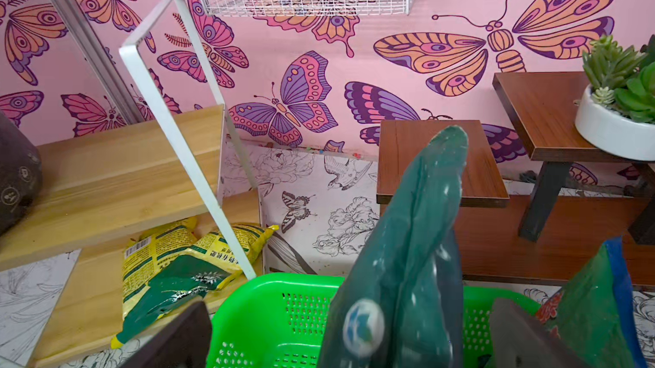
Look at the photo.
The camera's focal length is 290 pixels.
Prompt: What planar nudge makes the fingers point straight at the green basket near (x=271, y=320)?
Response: Left: 0.102 m, down: 0.248 m.

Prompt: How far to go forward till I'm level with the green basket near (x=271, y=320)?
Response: 0.174 m.

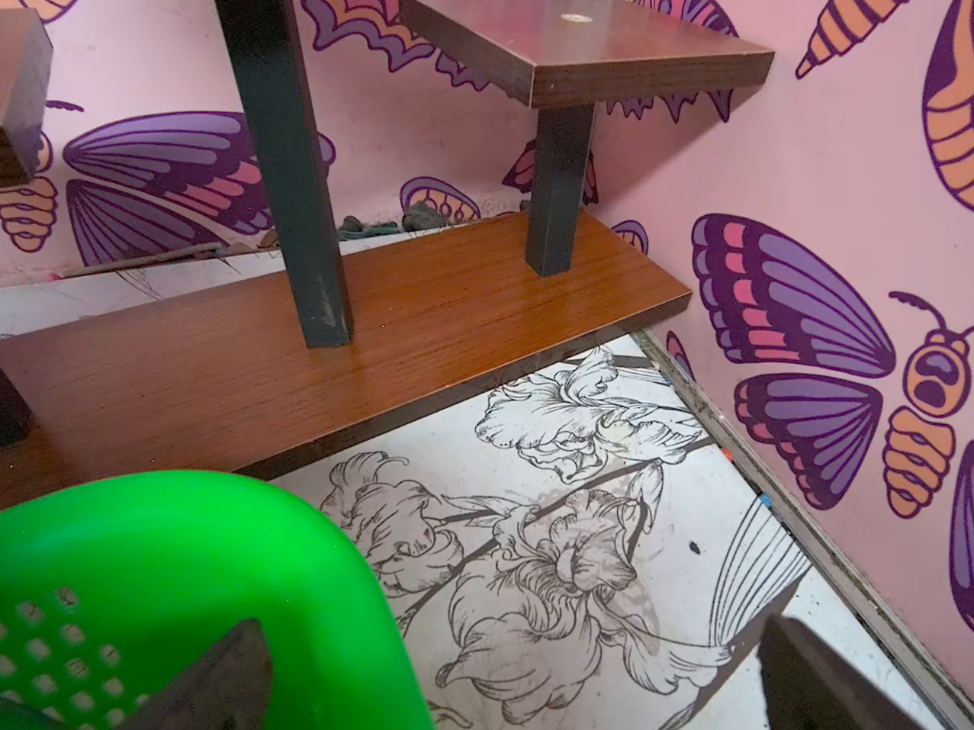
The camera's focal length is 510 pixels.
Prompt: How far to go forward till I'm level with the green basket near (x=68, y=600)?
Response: 0.029 m.

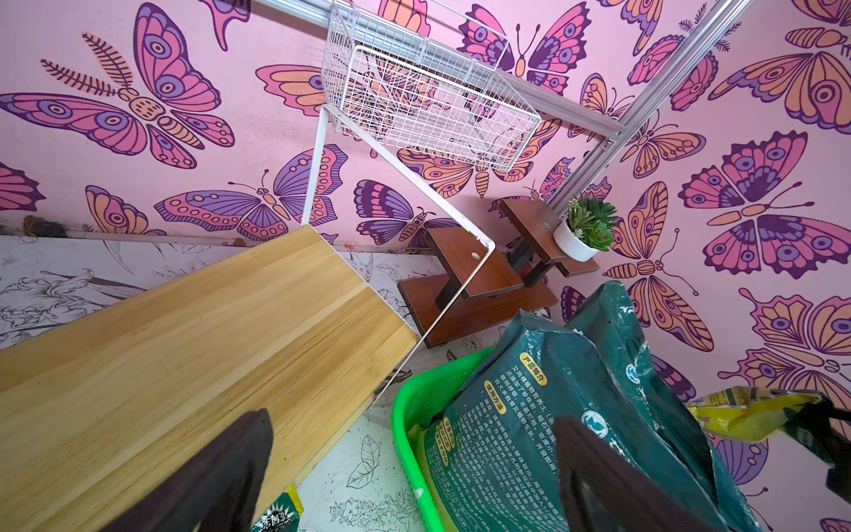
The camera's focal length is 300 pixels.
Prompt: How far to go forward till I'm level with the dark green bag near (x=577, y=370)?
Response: 0.120 m.

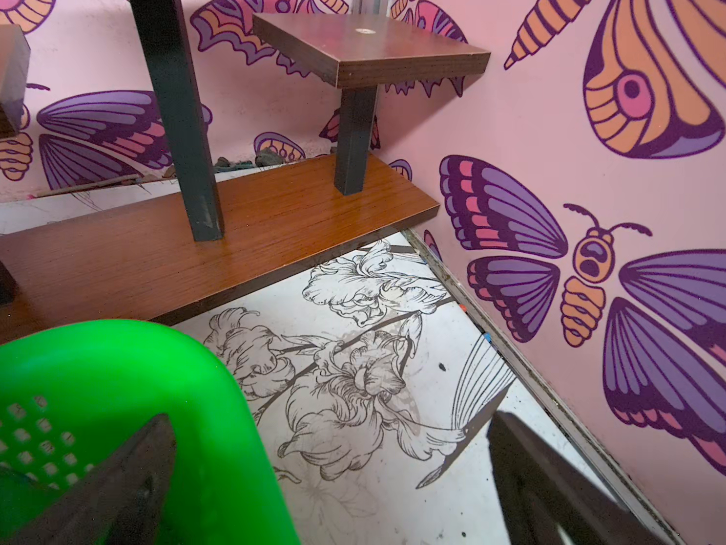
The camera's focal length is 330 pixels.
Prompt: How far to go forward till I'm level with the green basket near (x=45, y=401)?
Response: 0.029 m.

